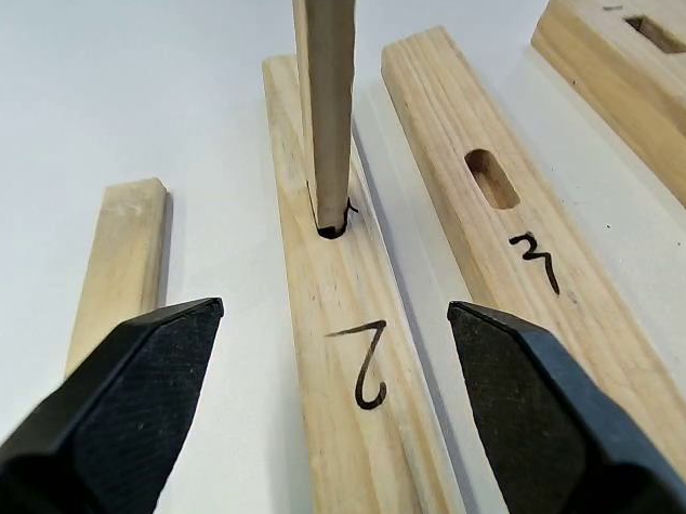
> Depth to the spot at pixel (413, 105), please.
0.166 m.
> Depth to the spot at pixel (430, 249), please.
0.142 m.
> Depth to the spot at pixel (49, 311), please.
0.139 m.
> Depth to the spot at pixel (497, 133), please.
0.152 m.
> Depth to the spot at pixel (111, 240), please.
0.143 m.
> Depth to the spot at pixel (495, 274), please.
0.121 m.
